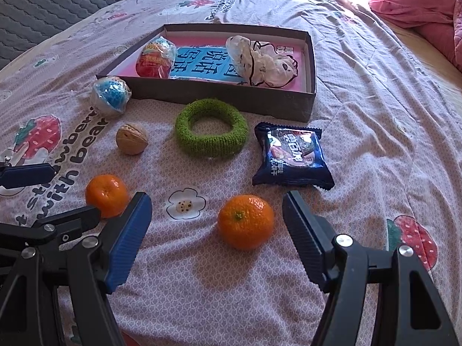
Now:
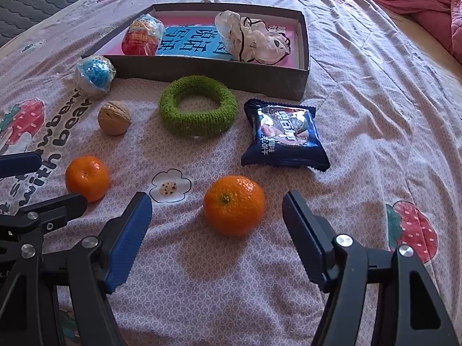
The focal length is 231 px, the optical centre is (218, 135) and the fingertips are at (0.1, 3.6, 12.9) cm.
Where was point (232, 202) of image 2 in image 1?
[244, 219]
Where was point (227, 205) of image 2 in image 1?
[240, 221]
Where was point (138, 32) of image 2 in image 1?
[152, 54]
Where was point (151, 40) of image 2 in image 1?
[164, 62]
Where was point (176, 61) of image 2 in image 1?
[189, 84]
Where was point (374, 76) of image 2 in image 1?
[377, 95]
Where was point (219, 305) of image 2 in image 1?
[231, 313]
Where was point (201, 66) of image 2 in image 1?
[213, 89]
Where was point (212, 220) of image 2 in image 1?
[226, 235]
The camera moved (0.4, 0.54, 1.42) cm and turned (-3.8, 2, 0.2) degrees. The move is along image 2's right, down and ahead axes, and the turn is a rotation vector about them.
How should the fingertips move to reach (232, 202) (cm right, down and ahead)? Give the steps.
Same point in image 1: (244, 219)
Lens distortion: small
Corrected for the turn = (244, 219) rotated by (3.8, -2, -0.2) degrees = (236, 202)
Shift in x = 236 − 232 = 4 px, too small to triangulate
Estimated depth ≈ 13.5 cm
Right of the camera ≈ 0.8 cm
Down from the camera ≈ 4.1 cm
From the fingertips = (right, down, depth) − fingertips = (0.8, 4.1, 13.5) − (0.1, 3.6, 12.9) = (0.7, 0.5, 0.6) cm
Is that point where the fingertips would close? yes
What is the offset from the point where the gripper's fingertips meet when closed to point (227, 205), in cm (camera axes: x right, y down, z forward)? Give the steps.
Same point in image 1: (240, 221)
Lens distortion: small
Corrected for the turn = (240, 221) rotated by (3.8, -2, -0.2) degrees = (232, 204)
Shift in x = 232 − 227 = 5 px, too small to triangulate
Estimated depth ≈ 13.5 cm
Right of the camera = (x − centre x) × depth / focal length = (227 − 218) × 13.5 / 231 = 0.5 cm
Down from the camera = (y − centre y) × depth / focal length = (205 − 135) × 13.5 / 231 = 4.1 cm
From the fingertips = (right, down, depth) − fingertips = (0.5, 4.1, 13.5) − (0.1, 3.6, 12.9) = (0.4, 0.5, 0.6) cm
Is that point where the fingertips would close? yes
